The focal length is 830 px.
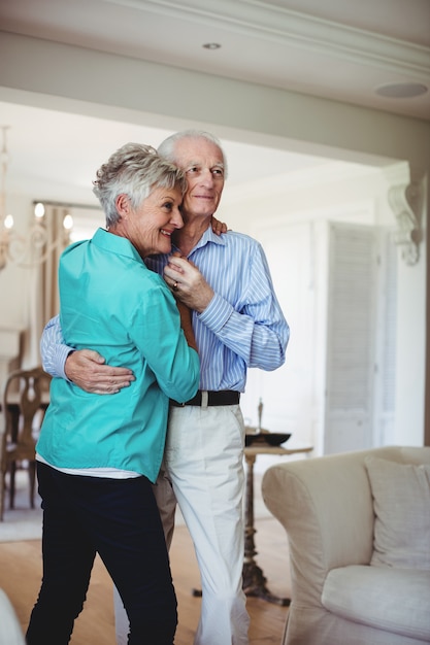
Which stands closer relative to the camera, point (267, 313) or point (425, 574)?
point (267, 313)

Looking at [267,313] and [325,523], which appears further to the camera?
[325,523]

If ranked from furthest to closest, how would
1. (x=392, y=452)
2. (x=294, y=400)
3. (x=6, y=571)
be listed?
(x=294, y=400) > (x=6, y=571) > (x=392, y=452)

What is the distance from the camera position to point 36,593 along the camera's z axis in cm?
395

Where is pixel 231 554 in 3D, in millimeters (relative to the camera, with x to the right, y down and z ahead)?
(40, 561, 2008)

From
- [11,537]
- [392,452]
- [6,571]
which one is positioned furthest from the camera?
[11,537]

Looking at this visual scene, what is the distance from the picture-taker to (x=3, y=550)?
4.81 metres

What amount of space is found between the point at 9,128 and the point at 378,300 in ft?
10.6

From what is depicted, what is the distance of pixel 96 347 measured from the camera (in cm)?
189

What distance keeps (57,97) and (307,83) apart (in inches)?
57.6

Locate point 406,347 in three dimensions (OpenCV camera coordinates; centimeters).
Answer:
(132, 17, 573)

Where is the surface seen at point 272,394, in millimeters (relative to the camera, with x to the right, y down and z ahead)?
(518, 643, 7465)

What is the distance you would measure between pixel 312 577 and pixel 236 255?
1.26m

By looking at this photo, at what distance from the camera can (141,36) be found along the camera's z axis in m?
4.02

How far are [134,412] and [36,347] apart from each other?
7.31 m

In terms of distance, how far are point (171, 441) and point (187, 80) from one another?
2967 mm

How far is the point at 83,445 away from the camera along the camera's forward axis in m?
1.83

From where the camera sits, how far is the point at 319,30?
4078mm

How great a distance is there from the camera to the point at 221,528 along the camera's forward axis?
6.56ft

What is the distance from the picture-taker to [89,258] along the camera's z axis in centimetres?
187

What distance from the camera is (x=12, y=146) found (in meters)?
7.05

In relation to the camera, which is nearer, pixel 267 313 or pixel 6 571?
pixel 267 313

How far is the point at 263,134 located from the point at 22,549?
2.80 metres
